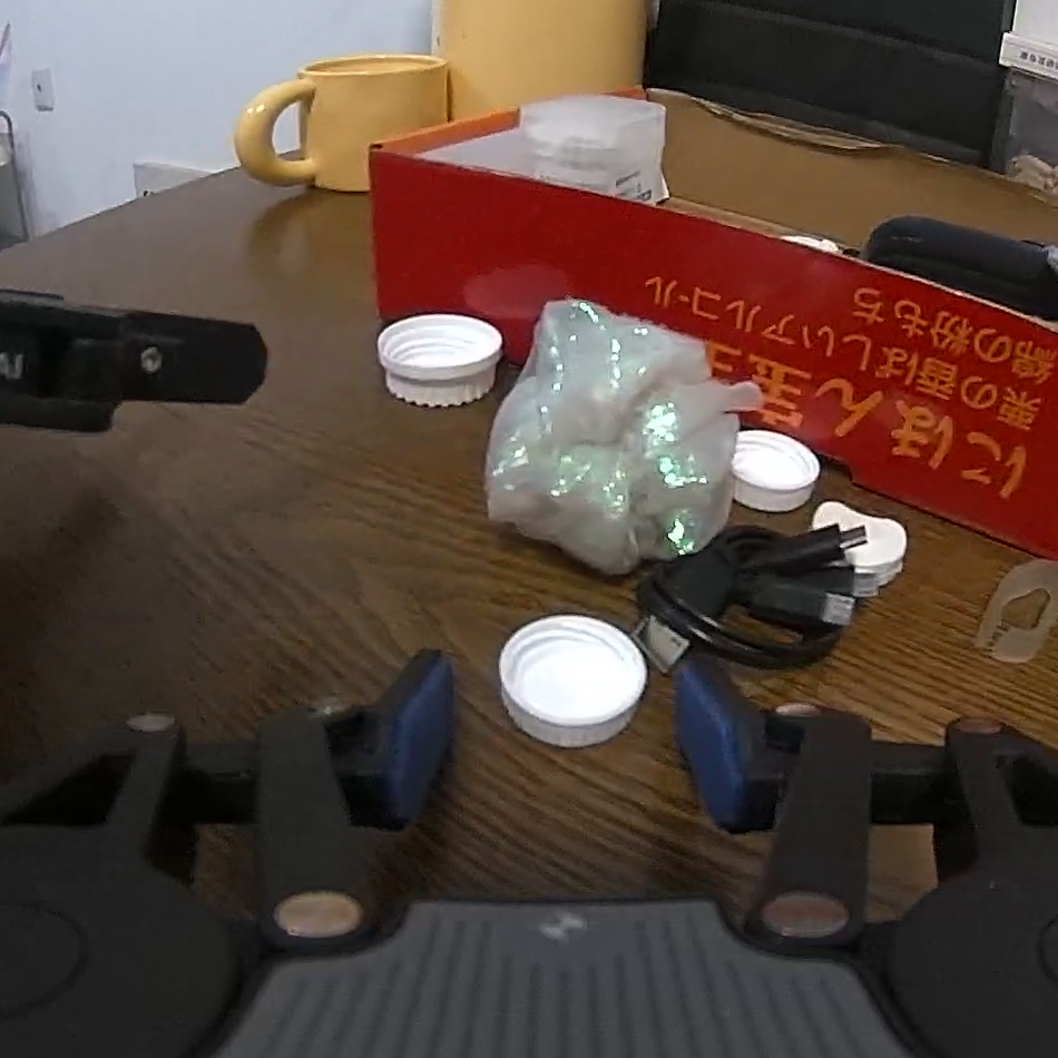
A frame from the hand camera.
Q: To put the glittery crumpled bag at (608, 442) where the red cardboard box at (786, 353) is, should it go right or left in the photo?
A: right
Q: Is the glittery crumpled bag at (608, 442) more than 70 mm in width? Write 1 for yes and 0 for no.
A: 0
